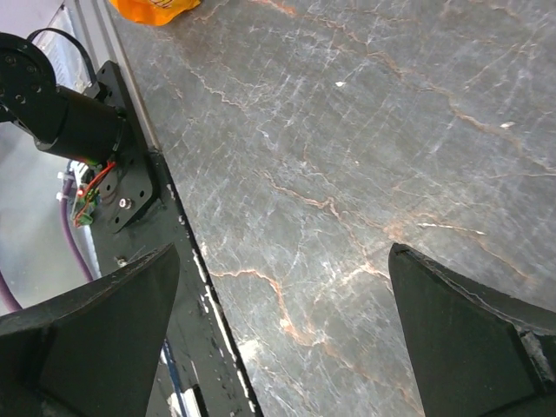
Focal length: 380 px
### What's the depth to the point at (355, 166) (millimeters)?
232

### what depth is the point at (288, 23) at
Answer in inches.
11.3

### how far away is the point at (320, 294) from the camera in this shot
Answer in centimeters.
23.0

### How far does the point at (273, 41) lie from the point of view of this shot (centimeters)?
29.4

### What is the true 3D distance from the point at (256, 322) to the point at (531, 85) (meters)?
0.210

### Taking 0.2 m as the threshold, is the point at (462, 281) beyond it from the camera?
no

